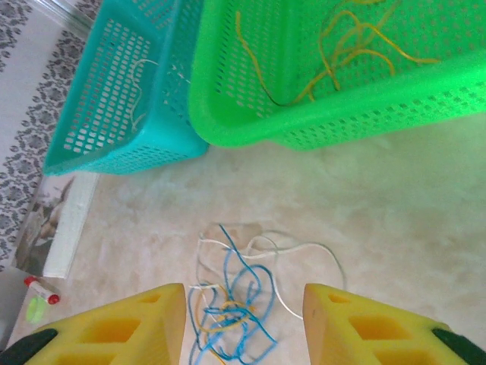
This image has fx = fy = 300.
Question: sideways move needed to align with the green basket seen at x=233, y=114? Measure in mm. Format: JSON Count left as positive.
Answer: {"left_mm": 8}

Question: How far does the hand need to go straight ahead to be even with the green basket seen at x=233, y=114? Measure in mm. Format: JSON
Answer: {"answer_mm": 184}

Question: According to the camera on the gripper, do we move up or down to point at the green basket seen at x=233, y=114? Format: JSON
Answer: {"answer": "up"}

